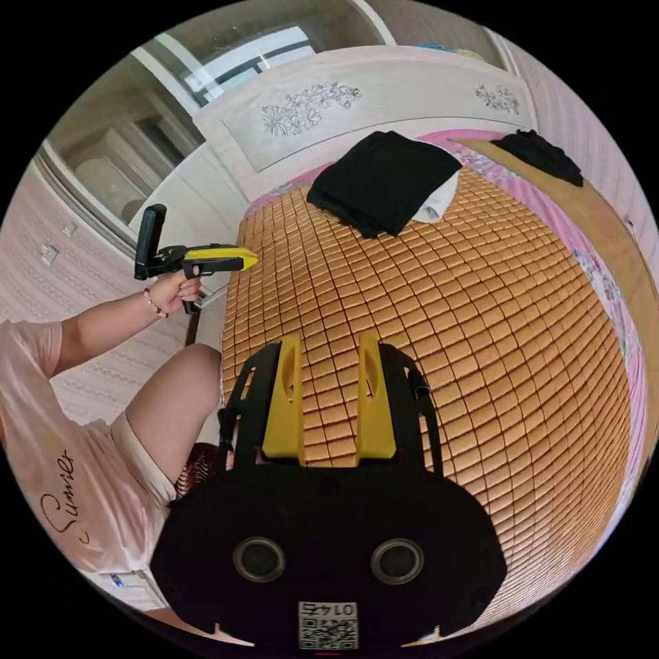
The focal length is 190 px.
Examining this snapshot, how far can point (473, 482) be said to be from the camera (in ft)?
0.559

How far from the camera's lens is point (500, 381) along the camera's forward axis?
210 millimetres

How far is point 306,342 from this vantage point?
339 mm

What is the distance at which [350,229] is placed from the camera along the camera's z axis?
0.426m

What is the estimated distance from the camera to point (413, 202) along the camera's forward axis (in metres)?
0.302
